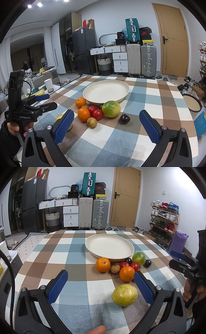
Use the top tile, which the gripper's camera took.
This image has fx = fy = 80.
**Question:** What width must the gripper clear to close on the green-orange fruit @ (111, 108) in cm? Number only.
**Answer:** 4.8

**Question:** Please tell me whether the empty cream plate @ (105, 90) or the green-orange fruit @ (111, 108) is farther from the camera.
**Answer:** empty cream plate

